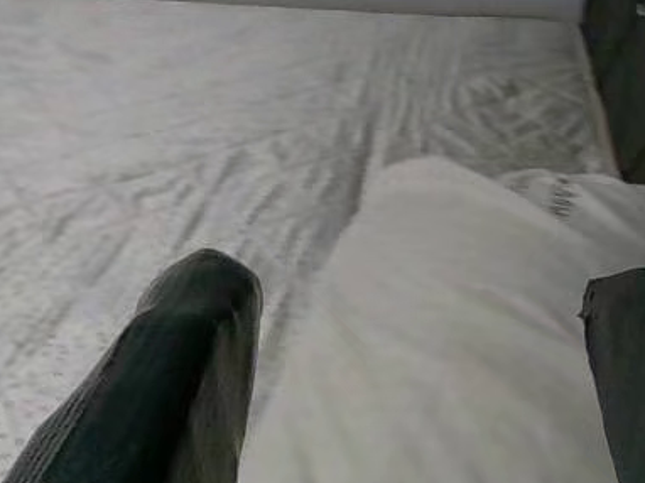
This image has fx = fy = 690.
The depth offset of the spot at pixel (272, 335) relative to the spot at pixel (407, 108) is -34.9 cm.
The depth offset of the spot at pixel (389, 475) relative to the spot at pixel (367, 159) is -55.5 cm.
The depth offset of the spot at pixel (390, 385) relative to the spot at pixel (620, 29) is -52.6 cm.
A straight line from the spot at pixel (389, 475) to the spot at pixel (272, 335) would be 32.4 cm long.
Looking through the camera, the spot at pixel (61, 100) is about 108.8 cm away.
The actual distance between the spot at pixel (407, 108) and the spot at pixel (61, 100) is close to 52.9 cm.
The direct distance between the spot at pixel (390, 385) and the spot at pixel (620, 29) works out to 75.0 cm.
